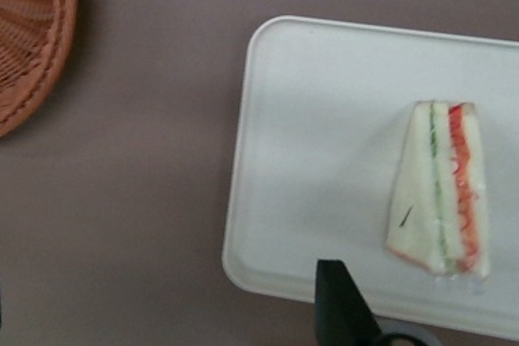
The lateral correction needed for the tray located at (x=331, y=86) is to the right.
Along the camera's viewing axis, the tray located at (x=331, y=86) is 48 cm out.
